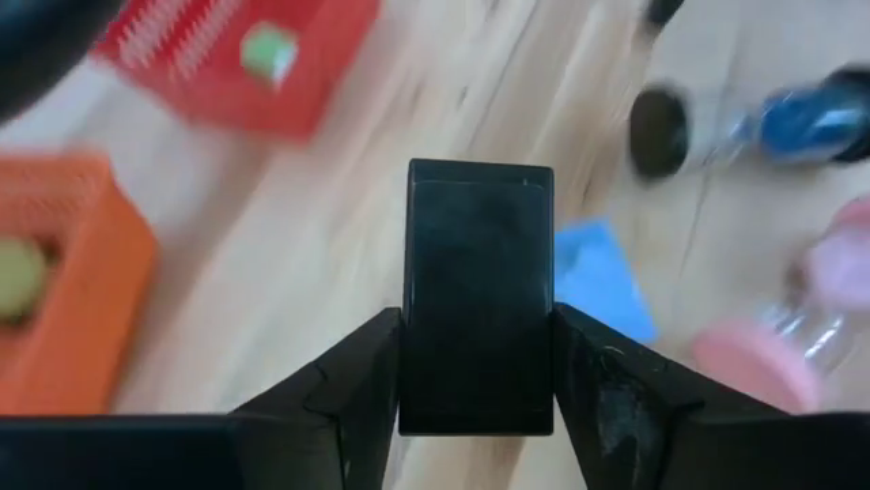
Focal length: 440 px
In the camera picture, the vertical way to aim at the black block at 479,294 is up.
